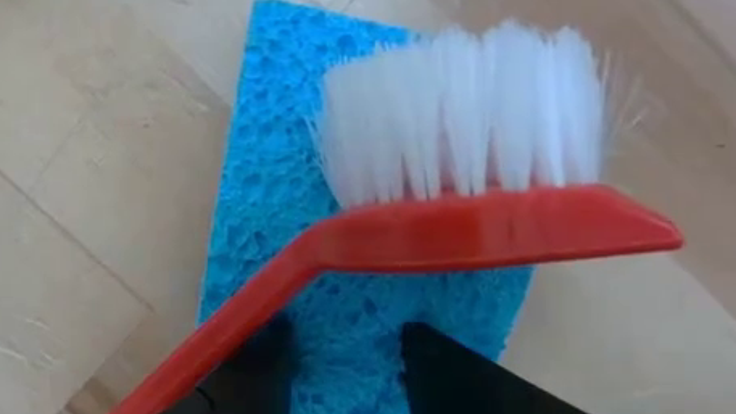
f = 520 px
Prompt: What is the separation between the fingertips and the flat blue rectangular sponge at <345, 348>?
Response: 2 mm, roughly.

